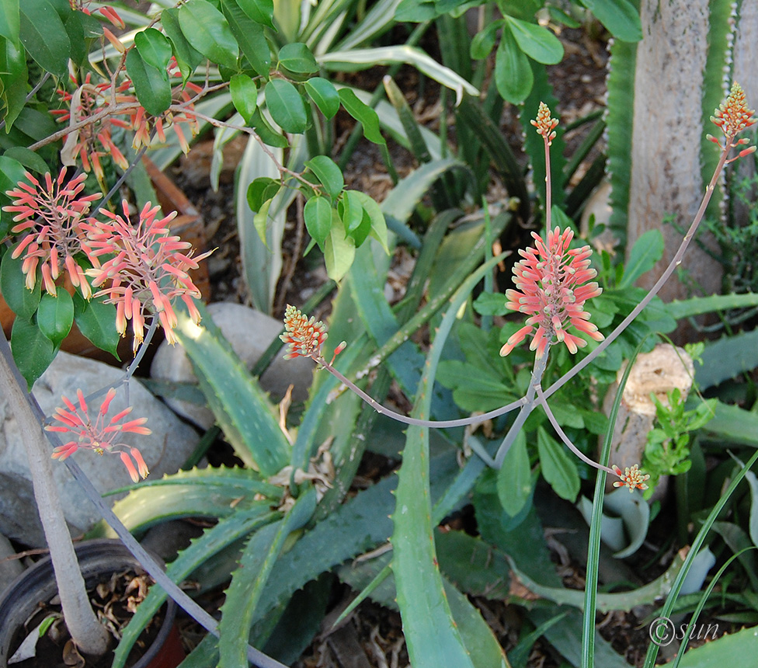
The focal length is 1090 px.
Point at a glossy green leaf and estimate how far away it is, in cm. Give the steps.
Position in the image: (515, 477)
Endpoints: (511, 516), (520, 431)
Size in pixels = √((520 - 511)² + (516 - 431)²) = 85 px
True size ≈ 7.9 cm
Distance from the camera = focal length · true size / size in pixels = 1090 · 7.9 / 85 = 101.3 cm
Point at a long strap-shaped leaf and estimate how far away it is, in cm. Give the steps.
Position in the image: (233, 396)
Endpoints: (182, 309), (278, 471)
Size in pixels = √((278 - 182)² + (471 - 309)²) = 188 px
True size ≈ 19.4 cm
Distance from the camera = focal length · true size / size in pixels = 1090 · 19.4 / 188 = 112.5 cm
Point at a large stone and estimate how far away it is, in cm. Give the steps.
Position in the image: (248, 348)
Endpoints: (150, 371), (311, 360)
Size in pixels = √((311 - 150)² + (371 - 360)²) = 161 px
True size ≈ 20.3 cm
Distance from the camera = focal length · true size / size in pixels = 1090 · 20.3 / 161 = 137.4 cm
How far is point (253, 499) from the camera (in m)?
1.089
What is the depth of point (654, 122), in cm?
119.0
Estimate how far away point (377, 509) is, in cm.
110.0
